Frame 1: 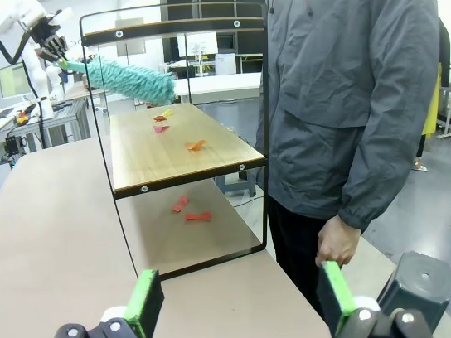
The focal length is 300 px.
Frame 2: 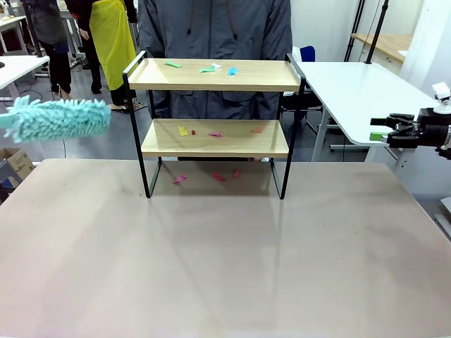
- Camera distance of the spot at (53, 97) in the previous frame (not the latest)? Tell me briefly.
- Roughly 228.1 cm from the viewpoint.
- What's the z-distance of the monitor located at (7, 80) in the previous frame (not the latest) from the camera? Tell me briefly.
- About 240.7 cm.
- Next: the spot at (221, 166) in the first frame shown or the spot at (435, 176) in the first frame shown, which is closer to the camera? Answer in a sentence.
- The spot at (221, 166) in the first frame shown is in front.
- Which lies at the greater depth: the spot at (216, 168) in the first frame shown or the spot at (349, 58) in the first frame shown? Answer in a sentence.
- The spot at (349, 58) in the first frame shown is the farther one.
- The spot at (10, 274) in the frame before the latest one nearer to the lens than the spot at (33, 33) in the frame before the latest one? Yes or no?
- Yes.
